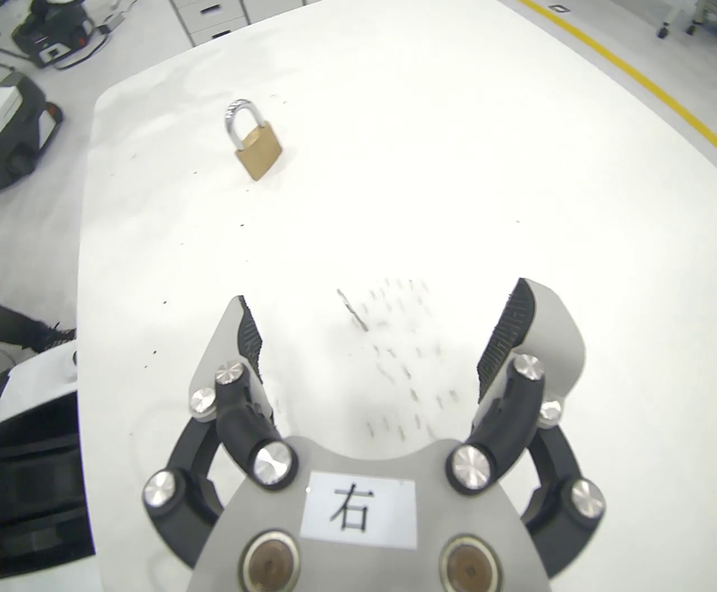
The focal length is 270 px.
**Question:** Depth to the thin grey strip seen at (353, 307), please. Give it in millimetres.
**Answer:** 197 mm

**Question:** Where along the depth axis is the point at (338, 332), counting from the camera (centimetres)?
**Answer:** 19.1 cm

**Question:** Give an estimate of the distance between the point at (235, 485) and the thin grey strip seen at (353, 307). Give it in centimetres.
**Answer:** 13.9 cm

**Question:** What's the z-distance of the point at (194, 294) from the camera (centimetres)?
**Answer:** 22.3 cm

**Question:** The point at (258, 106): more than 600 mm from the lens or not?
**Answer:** no

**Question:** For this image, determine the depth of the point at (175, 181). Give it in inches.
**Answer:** 11.1 in

